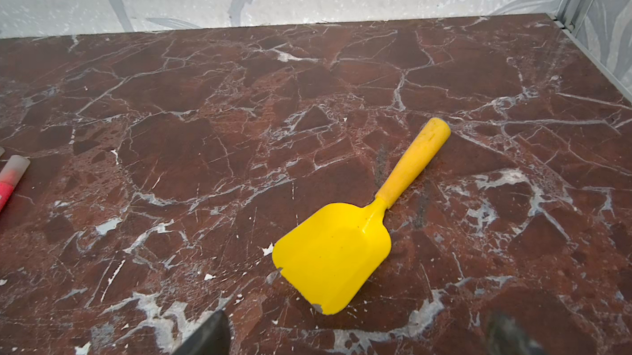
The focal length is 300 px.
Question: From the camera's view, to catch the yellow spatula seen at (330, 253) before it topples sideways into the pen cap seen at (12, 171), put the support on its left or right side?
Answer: left

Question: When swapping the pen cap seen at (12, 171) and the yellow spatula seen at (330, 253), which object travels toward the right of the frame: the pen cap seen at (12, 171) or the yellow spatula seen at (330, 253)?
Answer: the pen cap

